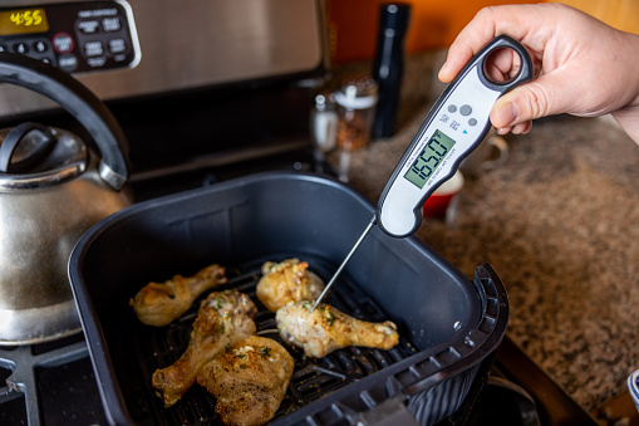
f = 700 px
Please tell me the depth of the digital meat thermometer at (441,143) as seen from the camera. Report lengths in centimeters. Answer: About 50.8cm
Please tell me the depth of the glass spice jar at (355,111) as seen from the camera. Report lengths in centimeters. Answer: About 89.1cm
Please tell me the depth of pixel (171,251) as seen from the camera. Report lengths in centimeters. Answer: About 64.0cm
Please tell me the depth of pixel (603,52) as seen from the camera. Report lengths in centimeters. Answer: About 51.5cm
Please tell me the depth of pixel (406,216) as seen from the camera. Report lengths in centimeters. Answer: About 53.6cm
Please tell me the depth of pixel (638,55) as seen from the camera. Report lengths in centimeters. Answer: About 52.4cm
